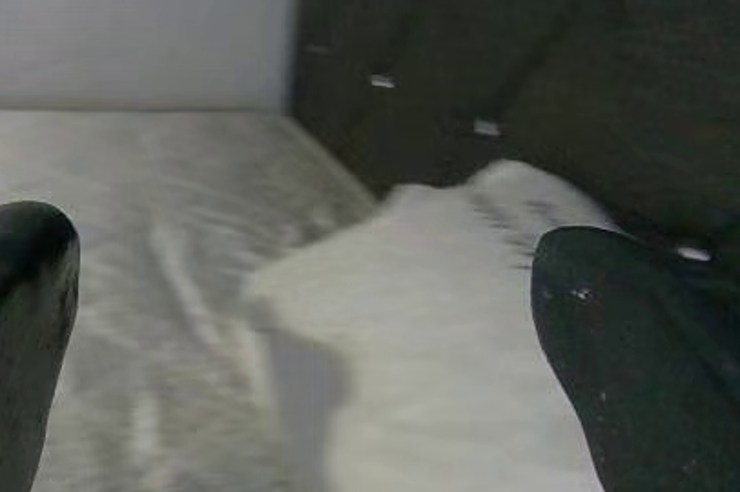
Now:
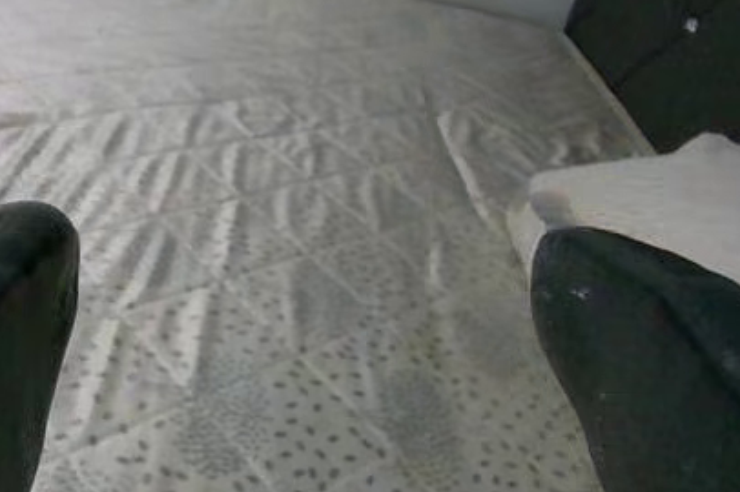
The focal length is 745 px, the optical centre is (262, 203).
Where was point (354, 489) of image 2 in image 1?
out of view
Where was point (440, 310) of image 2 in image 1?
[153, 485]
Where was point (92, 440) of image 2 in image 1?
out of view
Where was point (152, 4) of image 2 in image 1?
out of view
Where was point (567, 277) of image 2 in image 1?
on the gripper
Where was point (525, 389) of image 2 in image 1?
out of view
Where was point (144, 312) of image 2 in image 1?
out of view
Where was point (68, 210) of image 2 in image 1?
out of view
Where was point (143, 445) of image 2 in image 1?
out of view
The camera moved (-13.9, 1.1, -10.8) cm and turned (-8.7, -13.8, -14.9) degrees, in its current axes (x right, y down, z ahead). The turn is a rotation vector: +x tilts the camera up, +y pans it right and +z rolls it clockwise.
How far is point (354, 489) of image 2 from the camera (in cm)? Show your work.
In image 1: out of view, so can't triangulate
Depth: about 46.8 cm
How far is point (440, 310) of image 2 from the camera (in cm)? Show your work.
In image 1: (153, 485)
Lens distortion: small
With the camera's turn undone = (153, 485) rotated by (8.7, 13.8, 14.9) degrees = (282, 347)
Shift in x = 282 - 440 = -158 px
Pixels from centre = 282 - 262 = 20 px
Depth = (focal length * move right - pixels from centre * move ahead) / shift = (745 * (-13.9) - 20 * (-10.8)) / (-158) = (-10355.5 - (-216)) / (-158) = -10139.5 / (-158) = 64.2 cm
